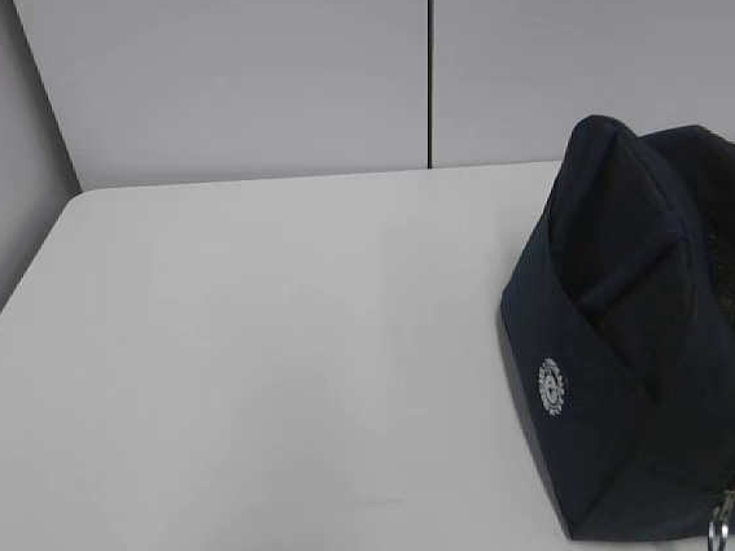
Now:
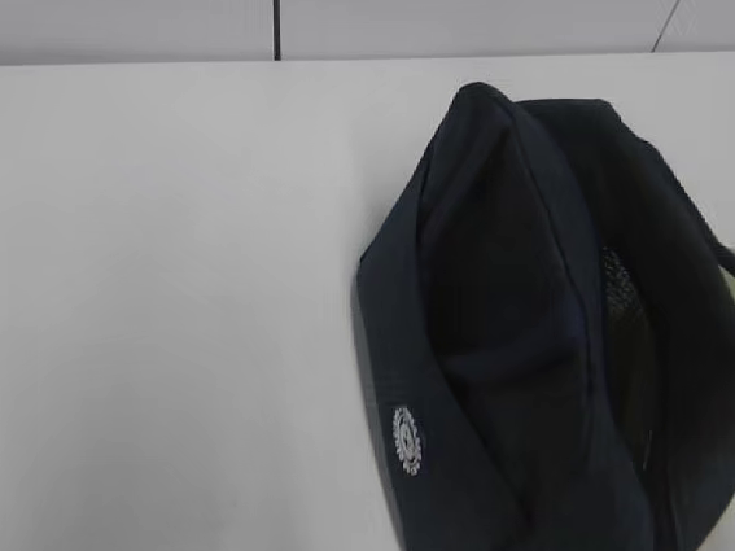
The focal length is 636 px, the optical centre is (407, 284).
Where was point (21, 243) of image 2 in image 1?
[244, 286]
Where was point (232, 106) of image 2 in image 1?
[396, 199]
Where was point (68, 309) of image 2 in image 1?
[276, 327]
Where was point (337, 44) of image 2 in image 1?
[477, 153]
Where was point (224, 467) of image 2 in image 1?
[395, 436]
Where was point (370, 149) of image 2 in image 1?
[506, 222]
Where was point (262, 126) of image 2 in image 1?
[419, 210]
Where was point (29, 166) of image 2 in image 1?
[250, 240]
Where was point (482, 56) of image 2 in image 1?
hidden
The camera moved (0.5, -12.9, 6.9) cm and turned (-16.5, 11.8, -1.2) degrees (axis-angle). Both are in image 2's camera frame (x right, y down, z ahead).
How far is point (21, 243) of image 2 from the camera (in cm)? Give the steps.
In image 1: (244, 286)
Lens distortion: small
Without the rotation = (244, 286) rotated by (16.5, -11.8, 1.2) degrees = (84, 84)
Shift in y = 84 − 243 = -159 px
Pixels from centre = 84 − 284 = -200 px
Depth = (focal length × move down − pixels from centre × move ahead) / shift = (636 × (-12.9) − (-200) × 6.9) / (-159) = (-8204.4 − (-1380)) / (-159) = -6824.4 / (-159) = 42.9 cm
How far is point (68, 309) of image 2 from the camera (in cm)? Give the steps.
In image 1: (276, 327)
Lens distortion: small
Without the rotation = (276, 327) rotated by (16.5, -11.8, 1.2) degrees = (126, 133)
Shift in y = 133 − 309 = -176 px
Pixels from centre = 133 − 284 = -151 px
Depth = (focal length × move down − pixels from centre × move ahead) / shift = (636 × (-12.9) − (-151) × 6.9) / (-176) = (-8204.4 − (-1041.9)) / (-176) = -7162.5 / (-176) = 40.7 cm
